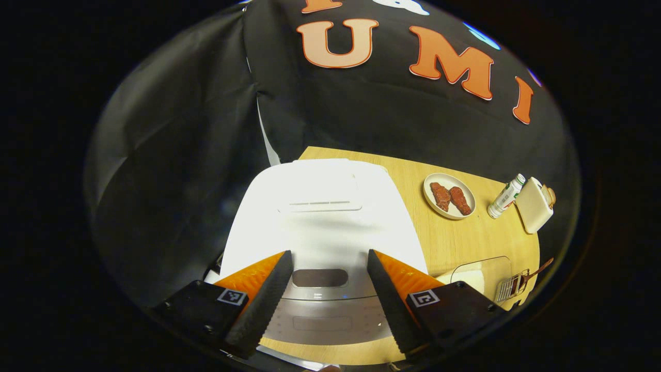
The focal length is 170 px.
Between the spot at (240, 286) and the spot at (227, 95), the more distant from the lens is the spot at (227, 95).
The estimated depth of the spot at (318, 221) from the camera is 0.194 m.
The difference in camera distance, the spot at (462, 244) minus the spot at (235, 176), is -0.435 m.
